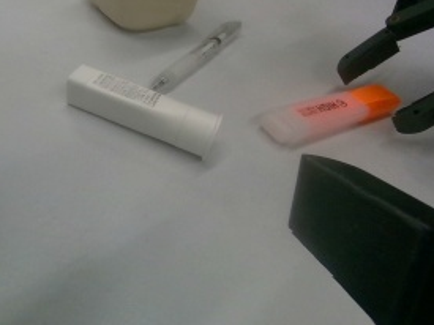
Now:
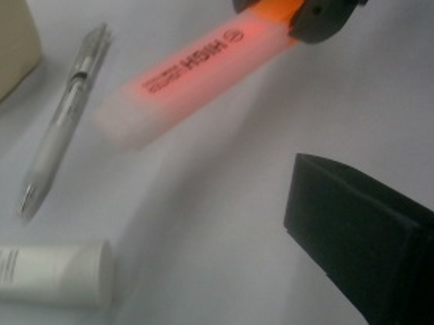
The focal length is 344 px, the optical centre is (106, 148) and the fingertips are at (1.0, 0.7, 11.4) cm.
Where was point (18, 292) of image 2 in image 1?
[153, 115]
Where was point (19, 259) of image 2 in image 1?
[162, 97]
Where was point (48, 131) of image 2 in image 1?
[185, 56]
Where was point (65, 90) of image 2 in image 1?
[201, 44]
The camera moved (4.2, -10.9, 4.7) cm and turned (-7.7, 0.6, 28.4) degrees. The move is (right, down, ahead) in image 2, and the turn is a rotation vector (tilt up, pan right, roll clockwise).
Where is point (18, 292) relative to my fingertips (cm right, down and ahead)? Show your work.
Same point in image 1: (153, 115)
Lens distortion: small
With the camera's turn undone = (153, 115) rotated by (7.7, -0.6, -28.4) degrees = (117, 51)
Disparity in y = 51 - 292 = -241 px
Pixels from centre = 51 - 148 = -97 px
Depth = (focal length * move down - pixels from centre * move ahead) / disparity = (344 * (-10.9) - (-97) * 4.7) / (-241) = (-3749.6 - (-455.9)) / (-241) = -3293.7 / (-241) = 13.7 cm
Right of the camera = (x - centre x) * depth / focal length = (18 - 106) * 13.7 / 344 = -3.5 cm
Down from the camera = (y - centre y) * depth / focal length = (292 - 148) * 13.7 / 344 = 5.7 cm
From the fingertips = (right, down, depth) - fingertips = (-3.5, 5.7, 13.7) - (1.0, 0.7, 11.4) = (-4.5, 5.0, 2.3) cm
Between the fingers? no
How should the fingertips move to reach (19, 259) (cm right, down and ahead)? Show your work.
Same point in image 1: (162, 97)
Lens distortion: small
With the camera's turn undone = (162, 97) rotated by (7.7, -0.6, -28.4) degrees = (117, 30)
Disparity in y = 30 - 259 = -229 px
Pixels from centre = 30 - 148 = -118 px
Depth = (focal length * move down - pixels from centre * move ahead) / disparity = (344 * (-10.9) - (-118) * 4.7) / (-229) = (-3749.6 - (-554.6)) / (-229) = -3195 / (-229) = 14.0 cm
Right of the camera = (x - centre x) * depth / focal length = (19 - 106) * 14.0 / 344 = -3.5 cm
Down from the camera = (y - centre y) * depth / focal length = (259 - 148) * 14.0 / 344 = 4.5 cm
From the fingertips = (right, down, depth) - fingertips = (-3.5, 4.5, 14.0) - (1.0, 0.7, 11.4) = (-4.5, 3.8, 2.6) cm
Between the fingers? no
